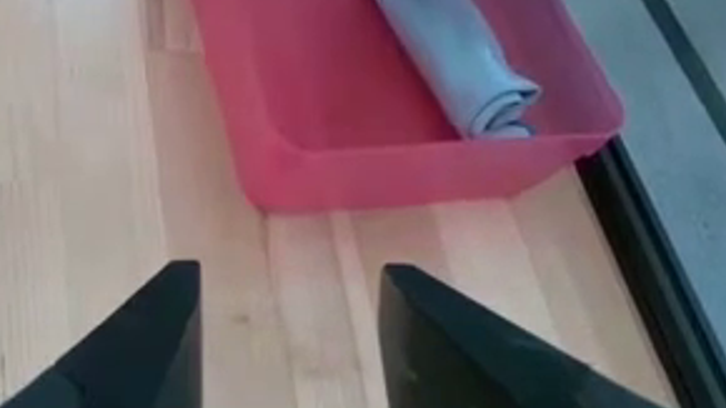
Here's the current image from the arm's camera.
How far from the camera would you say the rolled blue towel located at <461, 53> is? around 448 millimetres
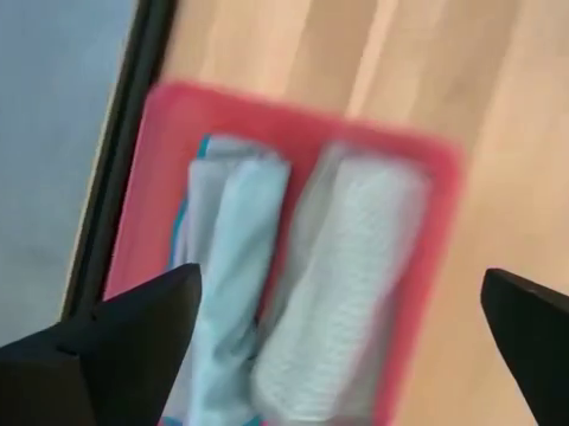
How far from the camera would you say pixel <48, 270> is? around 1323 millimetres
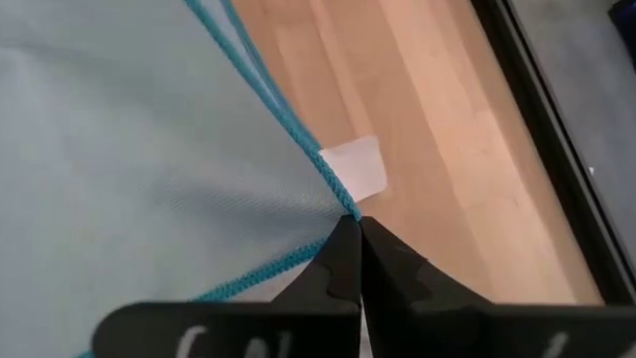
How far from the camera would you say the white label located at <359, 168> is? around 220 millimetres
